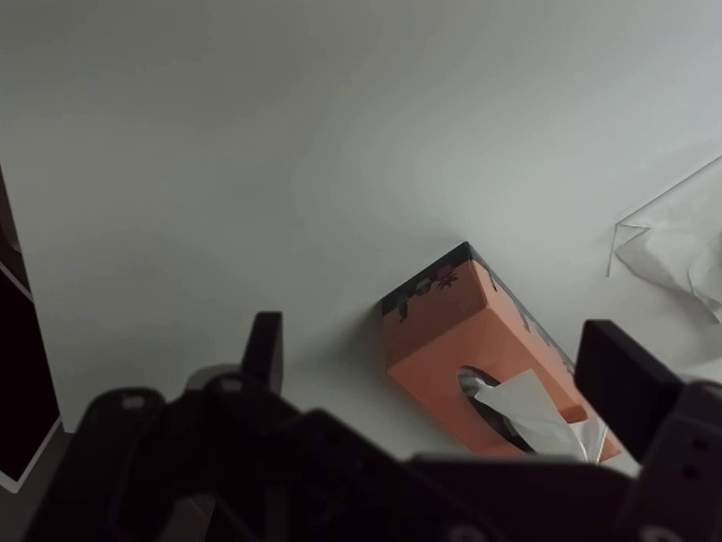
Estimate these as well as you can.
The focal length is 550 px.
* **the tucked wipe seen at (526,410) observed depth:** 0.463 meters
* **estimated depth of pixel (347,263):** 0.599 meters
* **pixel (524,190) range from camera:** 0.553 meters
